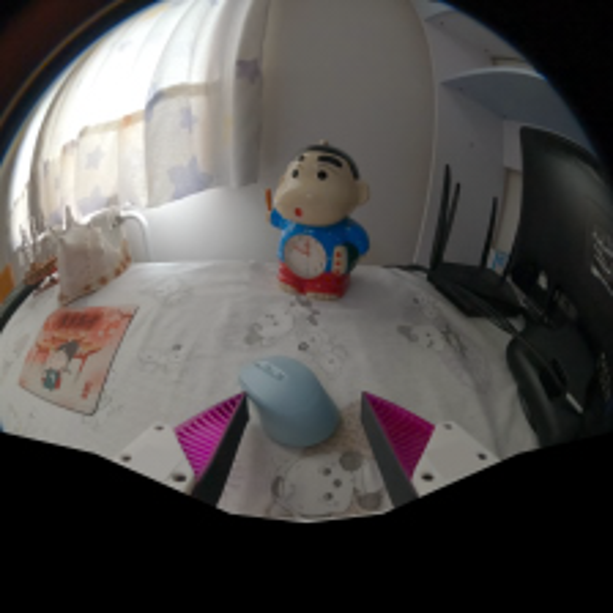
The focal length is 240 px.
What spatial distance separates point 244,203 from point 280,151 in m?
0.174

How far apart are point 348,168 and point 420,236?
1.421 feet

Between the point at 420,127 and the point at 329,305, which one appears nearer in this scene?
the point at 329,305

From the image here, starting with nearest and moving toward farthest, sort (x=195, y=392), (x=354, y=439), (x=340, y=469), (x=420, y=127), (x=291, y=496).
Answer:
(x=291, y=496) → (x=340, y=469) → (x=354, y=439) → (x=195, y=392) → (x=420, y=127)

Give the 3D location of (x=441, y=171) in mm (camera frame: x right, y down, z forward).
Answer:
(351, -349, 473)

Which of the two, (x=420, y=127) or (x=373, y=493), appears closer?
(x=373, y=493)

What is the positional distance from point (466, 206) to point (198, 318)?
27.42 inches

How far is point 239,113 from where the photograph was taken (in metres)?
0.382

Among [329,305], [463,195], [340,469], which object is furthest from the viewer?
[463,195]

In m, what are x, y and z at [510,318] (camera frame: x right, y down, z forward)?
(0.386, 0.025, 0.326)

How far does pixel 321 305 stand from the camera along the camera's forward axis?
33.7cm

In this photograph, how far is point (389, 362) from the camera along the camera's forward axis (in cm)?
25.3

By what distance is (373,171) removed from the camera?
1.751ft

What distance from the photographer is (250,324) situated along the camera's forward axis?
29.6 cm

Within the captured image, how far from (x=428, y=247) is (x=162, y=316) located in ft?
2.121

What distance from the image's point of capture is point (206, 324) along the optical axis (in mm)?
290

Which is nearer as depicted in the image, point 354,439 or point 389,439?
point 389,439

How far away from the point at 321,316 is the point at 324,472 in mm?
200

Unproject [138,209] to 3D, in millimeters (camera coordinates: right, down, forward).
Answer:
(-487, -278, 519)

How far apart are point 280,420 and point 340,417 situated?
2.66 inches

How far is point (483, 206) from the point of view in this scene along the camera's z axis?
50.7 centimetres

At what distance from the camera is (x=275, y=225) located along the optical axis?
0.351 meters

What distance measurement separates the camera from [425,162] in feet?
1.635
